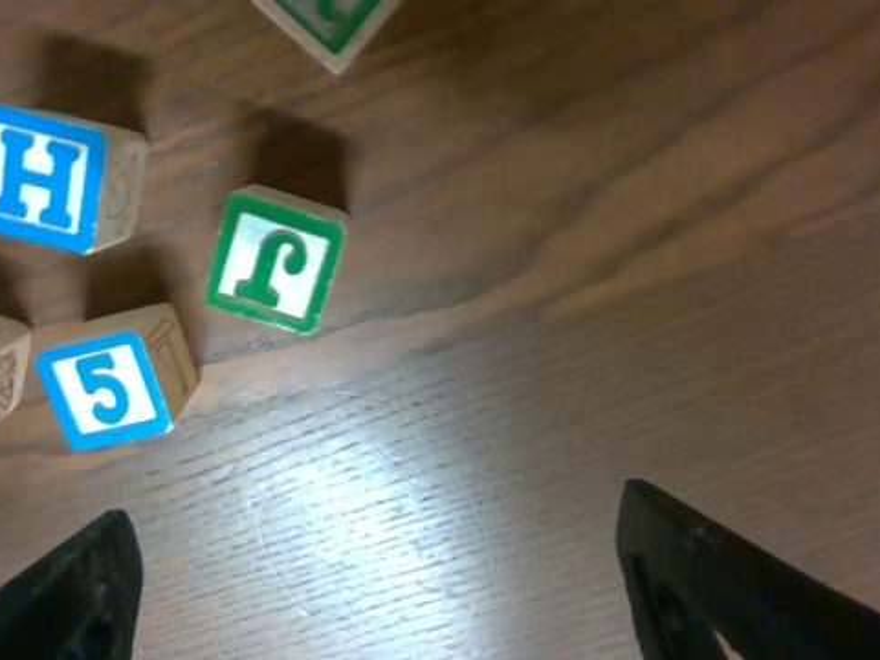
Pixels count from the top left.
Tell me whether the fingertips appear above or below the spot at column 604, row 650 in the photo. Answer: Above
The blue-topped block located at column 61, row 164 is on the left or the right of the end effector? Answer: Left
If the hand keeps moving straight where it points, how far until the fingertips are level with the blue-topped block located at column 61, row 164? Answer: Approximately 2.9 inches
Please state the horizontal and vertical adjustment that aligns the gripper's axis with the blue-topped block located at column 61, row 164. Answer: 2.8 inches to the left; 1.9 inches up
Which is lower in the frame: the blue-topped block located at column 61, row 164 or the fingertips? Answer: The fingertips
